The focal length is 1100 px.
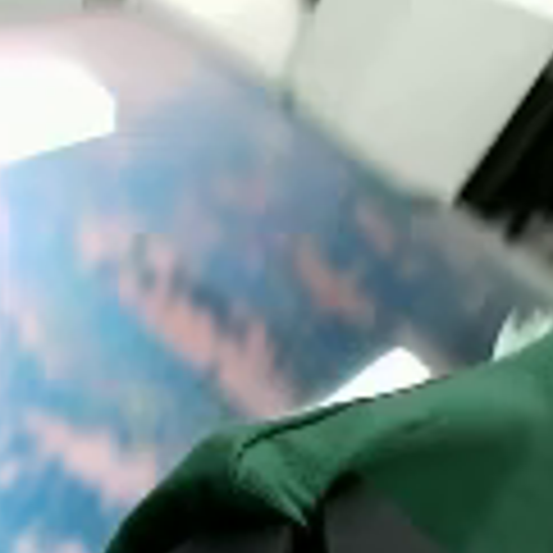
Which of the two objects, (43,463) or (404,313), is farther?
(404,313)

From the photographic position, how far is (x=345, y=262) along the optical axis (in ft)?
3.552

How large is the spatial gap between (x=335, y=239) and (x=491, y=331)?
0.181 metres

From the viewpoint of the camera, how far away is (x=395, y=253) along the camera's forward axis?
1138mm

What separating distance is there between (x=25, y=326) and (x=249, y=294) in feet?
0.750

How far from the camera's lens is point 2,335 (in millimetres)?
798

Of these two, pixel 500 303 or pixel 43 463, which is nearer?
pixel 43 463

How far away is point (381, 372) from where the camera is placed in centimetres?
96.9

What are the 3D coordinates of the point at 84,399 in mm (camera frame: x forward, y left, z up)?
(790, 138, -89)

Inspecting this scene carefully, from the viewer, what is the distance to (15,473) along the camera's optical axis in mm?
714

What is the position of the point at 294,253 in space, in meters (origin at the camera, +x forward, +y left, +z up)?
(1.058, -0.018, 0.022)

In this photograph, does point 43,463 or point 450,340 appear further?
point 450,340

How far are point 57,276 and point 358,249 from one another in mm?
349

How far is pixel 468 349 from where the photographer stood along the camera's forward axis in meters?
1.054

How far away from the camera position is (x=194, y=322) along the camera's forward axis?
2.989ft

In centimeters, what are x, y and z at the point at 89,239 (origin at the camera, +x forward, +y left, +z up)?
(93.4, 15.8, 3.1)

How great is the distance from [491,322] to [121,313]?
16.20 inches

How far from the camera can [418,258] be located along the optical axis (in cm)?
114.6

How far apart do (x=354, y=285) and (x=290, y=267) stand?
2.64 inches

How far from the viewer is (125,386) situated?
0.820 metres

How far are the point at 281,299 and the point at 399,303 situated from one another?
13.9 cm
